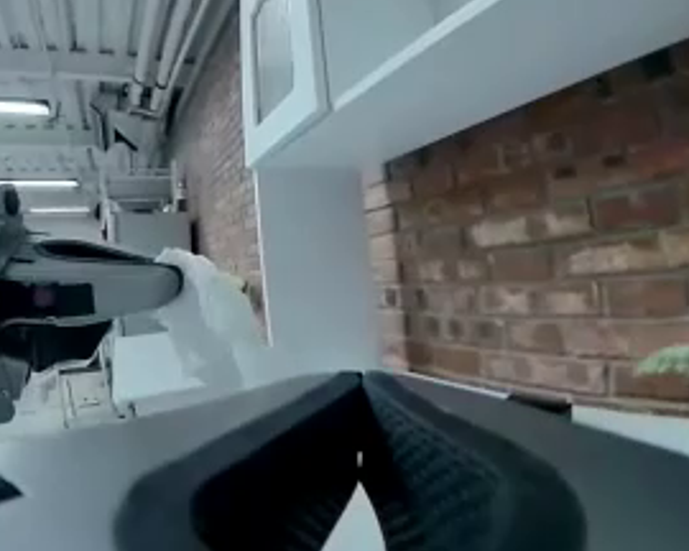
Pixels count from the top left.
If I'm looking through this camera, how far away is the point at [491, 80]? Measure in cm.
About 37.4cm from the camera.
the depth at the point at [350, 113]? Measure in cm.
Approximately 44.7cm.
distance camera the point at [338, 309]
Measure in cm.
About 76.0cm from the camera.
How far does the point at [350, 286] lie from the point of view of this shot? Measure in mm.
Maybe 775mm.
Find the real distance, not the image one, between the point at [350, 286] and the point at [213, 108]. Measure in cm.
I'd say 178.1cm.
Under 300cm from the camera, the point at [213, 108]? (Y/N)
Y
